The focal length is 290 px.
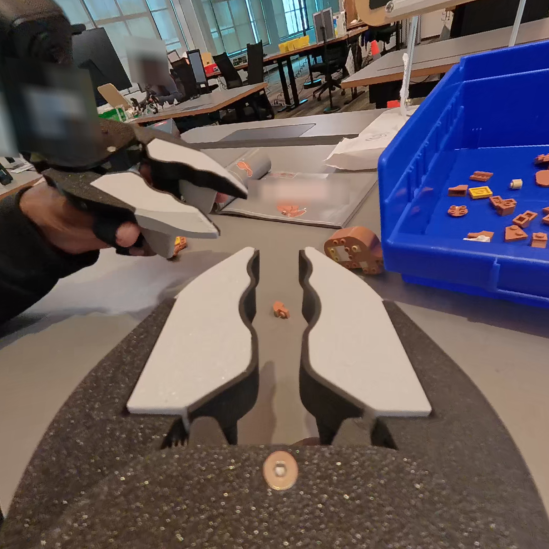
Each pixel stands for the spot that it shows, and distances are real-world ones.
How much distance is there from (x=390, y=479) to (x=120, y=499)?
0.044 m

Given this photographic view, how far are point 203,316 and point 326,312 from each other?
3.8cm

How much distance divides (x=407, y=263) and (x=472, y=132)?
0.278 metres

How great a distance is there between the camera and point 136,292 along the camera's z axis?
31.8 centimetres

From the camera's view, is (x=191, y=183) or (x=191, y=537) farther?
(x=191, y=183)

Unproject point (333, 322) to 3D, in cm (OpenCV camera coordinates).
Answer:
(1.8, 1.4, 8.6)

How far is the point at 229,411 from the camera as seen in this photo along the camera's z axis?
7.2 centimetres

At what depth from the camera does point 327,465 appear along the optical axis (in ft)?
0.165

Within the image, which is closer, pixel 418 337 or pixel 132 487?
pixel 132 487

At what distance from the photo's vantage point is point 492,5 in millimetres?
1854

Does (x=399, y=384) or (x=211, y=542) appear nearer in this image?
(x=211, y=542)

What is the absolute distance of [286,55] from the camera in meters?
3.976

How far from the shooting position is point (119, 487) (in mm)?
48

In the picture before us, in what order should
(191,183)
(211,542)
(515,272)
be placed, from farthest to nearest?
(191,183), (515,272), (211,542)

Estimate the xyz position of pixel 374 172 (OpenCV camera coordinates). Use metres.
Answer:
(0.135, -0.137, 0.383)

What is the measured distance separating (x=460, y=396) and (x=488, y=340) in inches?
5.59

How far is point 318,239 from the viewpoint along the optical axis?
0.998ft

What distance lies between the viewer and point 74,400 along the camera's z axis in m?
0.065

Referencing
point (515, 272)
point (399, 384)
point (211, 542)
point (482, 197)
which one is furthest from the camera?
point (482, 197)

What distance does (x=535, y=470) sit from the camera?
12.7 cm

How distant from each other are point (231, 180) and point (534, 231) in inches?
9.72

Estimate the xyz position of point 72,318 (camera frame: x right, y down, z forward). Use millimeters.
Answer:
(-214, 46, 311)

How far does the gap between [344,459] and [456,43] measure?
2.288 metres
